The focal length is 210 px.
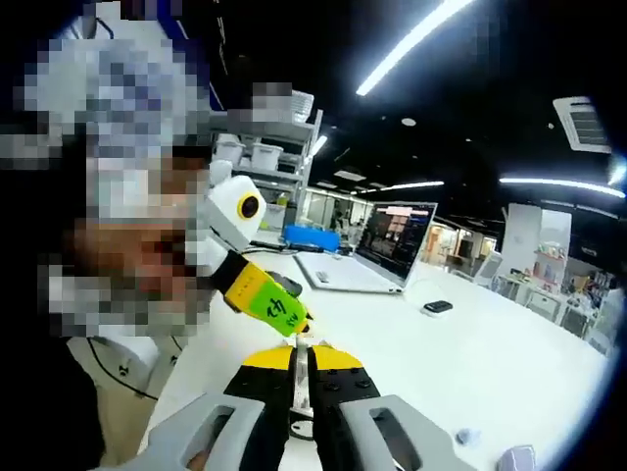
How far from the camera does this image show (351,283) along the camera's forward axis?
1.623 feet

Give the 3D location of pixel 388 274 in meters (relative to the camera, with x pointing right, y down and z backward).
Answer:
(0.241, 0.078, -0.567)

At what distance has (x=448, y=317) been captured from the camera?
1.245ft

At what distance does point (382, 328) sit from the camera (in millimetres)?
312

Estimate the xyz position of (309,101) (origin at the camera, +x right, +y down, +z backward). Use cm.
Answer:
(3.6, -165.3, -191.5)

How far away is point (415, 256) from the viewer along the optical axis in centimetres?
48.4

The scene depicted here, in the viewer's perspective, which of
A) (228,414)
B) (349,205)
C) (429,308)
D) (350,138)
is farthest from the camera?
(349,205)

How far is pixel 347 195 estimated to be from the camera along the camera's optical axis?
18.510 feet

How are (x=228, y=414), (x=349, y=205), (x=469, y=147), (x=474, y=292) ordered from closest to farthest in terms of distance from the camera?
1. (x=228, y=414)
2. (x=474, y=292)
3. (x=469, y=147)
4. (x=349, y=205)

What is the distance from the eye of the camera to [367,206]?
5344 millimetres

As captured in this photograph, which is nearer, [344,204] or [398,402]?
[398,402]

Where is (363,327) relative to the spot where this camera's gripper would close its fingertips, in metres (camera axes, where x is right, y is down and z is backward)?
(0.083, 0.073, -0.180)

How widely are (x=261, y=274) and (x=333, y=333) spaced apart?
0.21 m

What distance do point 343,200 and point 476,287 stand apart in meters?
5.02

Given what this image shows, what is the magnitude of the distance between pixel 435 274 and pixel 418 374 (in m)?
0.87

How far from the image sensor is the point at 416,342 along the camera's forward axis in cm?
26.9

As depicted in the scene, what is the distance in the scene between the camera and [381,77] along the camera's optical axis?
1616mm

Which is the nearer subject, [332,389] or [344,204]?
[332,389]

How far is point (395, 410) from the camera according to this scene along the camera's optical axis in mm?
45

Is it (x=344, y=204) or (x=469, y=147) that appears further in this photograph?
(x=344, y=204)

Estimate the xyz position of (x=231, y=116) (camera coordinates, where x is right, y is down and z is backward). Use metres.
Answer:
(-0.798, -1.413, -1.793)

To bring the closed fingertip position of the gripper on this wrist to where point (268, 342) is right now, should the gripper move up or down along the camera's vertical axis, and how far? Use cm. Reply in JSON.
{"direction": "down", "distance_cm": 6.1}

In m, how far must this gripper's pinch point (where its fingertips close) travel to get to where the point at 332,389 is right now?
0.06

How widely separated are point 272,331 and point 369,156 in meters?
4.62

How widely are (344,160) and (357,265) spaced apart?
15.027 ft

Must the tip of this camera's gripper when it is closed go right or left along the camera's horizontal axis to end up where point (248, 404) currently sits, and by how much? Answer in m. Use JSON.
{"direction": "left", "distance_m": 0.030}

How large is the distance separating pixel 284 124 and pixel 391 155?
281.7 cm
